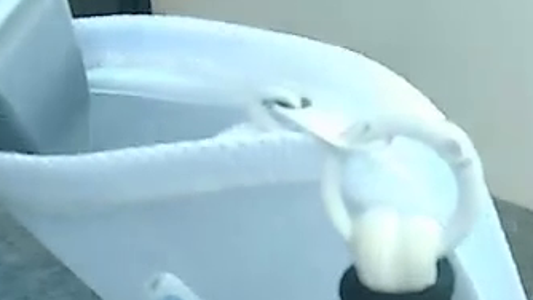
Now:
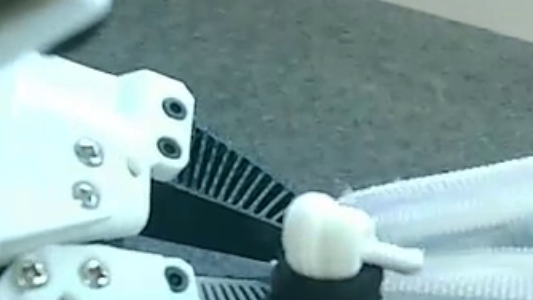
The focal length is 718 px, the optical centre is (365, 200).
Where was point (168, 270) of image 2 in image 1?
out of view
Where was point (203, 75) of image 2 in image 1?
out of view
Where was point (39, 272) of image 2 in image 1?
out of view
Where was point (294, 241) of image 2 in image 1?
moved
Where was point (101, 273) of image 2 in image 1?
out of view
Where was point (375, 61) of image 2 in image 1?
out of view
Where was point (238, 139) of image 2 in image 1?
out of view
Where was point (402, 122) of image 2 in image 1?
out of view
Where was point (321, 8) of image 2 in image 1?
out of view
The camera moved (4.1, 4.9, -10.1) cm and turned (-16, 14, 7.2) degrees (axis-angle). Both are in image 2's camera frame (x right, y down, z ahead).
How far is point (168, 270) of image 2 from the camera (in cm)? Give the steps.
In image 1: out of view, so can't triangulate
Depth by eye ≈ 13.5 cm
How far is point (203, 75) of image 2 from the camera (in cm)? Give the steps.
In image 1: out of view, so can't triangulate
Depth by eye ≈ 47.1 cm
